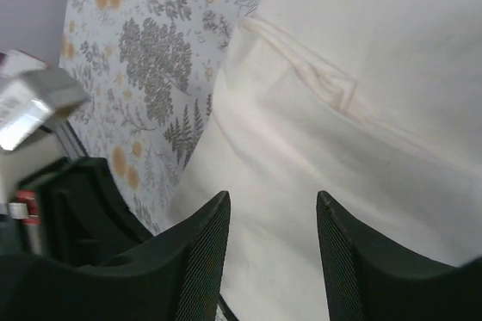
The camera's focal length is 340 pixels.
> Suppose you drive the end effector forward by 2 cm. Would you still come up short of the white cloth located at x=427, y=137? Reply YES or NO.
YES.
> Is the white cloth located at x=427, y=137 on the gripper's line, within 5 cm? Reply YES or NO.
NO.
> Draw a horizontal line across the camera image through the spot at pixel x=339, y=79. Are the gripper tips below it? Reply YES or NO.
YES.
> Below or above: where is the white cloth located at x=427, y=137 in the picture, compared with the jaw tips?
Above.
